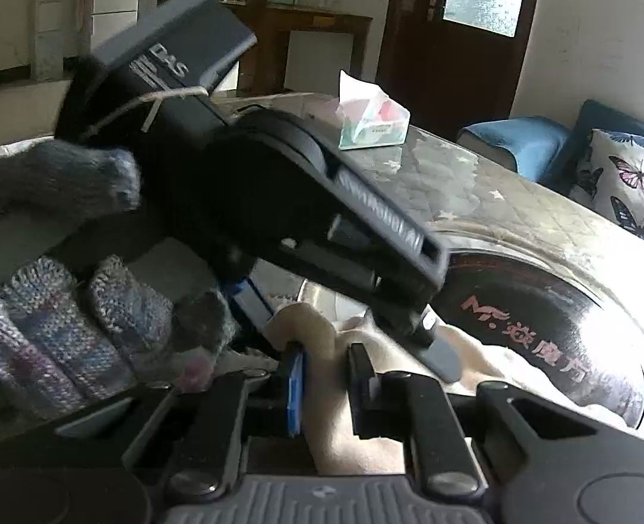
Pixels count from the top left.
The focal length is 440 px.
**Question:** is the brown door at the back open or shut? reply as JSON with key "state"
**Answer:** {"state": "shut"}

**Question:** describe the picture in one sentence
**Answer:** A black gripper is over a table with a beige cloth on it, while a hand in a knitted glove and another black device with a DAS label are on the left, and a tissue pack, a door and a blue seat are in the background.

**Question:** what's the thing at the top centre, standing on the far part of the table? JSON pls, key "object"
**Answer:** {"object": "pack of tissues"}

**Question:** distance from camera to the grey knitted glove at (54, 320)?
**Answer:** 0.111 m.

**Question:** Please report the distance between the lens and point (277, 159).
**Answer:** 0.127 m.

